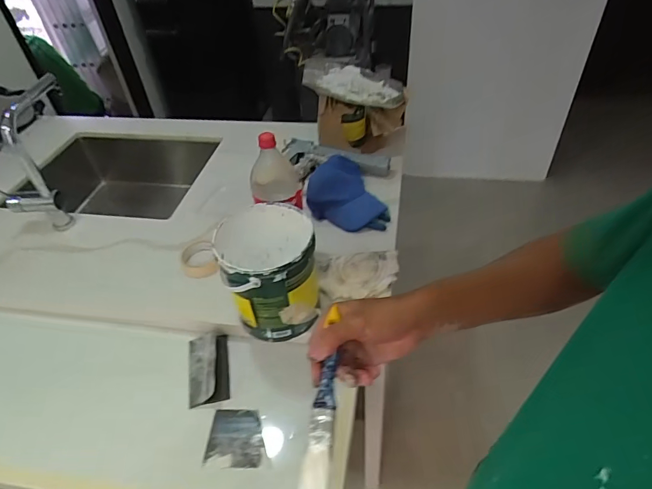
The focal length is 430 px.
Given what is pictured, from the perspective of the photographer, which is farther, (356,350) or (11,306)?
(11,306)

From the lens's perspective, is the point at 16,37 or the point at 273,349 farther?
the point at 16,37

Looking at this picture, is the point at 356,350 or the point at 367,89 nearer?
the point at 356,350

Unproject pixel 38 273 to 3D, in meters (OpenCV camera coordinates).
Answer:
(-0.695, 0.070, 1.028)

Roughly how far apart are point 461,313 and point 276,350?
19.38 inches

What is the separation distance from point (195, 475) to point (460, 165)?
1425mm

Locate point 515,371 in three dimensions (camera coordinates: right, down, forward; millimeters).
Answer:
(674, 452, 1512)

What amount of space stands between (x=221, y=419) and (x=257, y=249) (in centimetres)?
32.3

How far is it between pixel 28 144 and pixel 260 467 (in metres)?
1.39

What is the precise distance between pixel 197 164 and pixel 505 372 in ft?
4.51

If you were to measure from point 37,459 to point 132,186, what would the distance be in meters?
1.11

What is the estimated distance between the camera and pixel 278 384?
80.7cm

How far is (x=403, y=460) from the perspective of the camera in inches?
57.29

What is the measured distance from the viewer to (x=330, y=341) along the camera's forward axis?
16.37 inches

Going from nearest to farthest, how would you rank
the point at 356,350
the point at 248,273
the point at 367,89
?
the point at 356,350, the point at 248,273, the point at 367,89

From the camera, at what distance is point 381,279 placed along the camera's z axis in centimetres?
88.9

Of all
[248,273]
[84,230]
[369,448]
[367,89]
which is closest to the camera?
[248,273]

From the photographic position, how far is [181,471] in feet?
2.26

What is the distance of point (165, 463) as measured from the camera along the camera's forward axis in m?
0.70

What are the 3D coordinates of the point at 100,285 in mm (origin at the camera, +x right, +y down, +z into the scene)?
(-539, 98, 1019)

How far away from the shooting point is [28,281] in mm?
1023

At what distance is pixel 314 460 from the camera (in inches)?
14.59

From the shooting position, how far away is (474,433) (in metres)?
1.50
